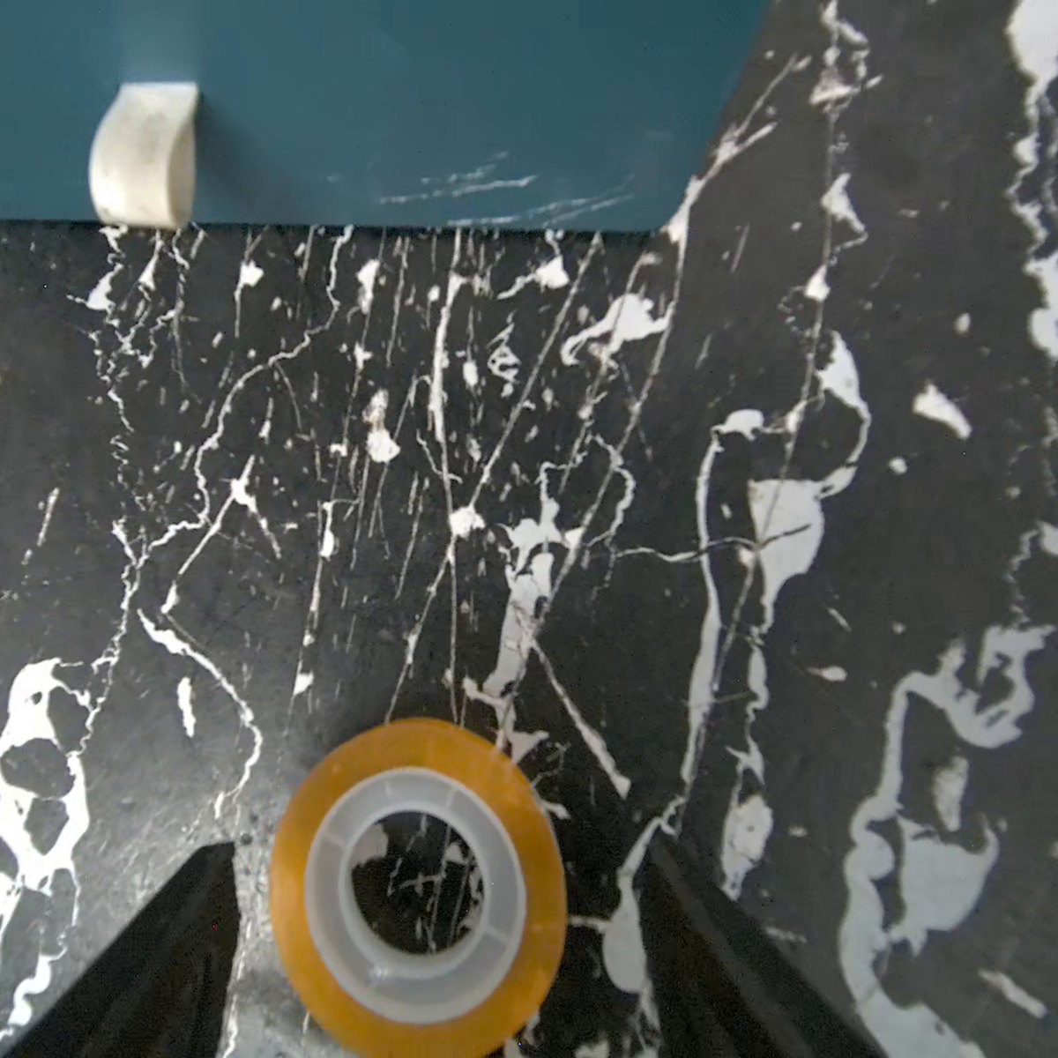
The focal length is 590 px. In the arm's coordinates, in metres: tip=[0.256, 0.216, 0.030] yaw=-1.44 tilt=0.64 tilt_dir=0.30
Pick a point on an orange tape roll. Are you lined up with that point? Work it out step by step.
Orange tape roll: at (404, 1004)
Where the gripper would land if lowered vertically: (453, 846)
Offset right in the image ≈ -0.008 m
Offset up in the image ≈ -0.025 m
Image right, in the arm's axes = (cos(yaw), sin(yaw)) = (cos(-1.44), sin(-1.44)) = (0.130, -0.991)
Image up, in the arm's axes = (-sin(yaw), cos(yaw)) = (0.991, 0.130)
Move = offset right × image right + offset up × image up = -0.008 × (0.130, -0.991) + (-0.025) × (0.991, 0.130) = (-0.026, 0.005) m
New position = tip + move = (0.256, 0.216) + (-0.026, 0.005) = (0.230, 0.221) m
Length of the move = √((-0.026)² + 0.005²) = 0.026 m
Lined up (within 0.02 m)? 0.026 ≥ 0.02, so no
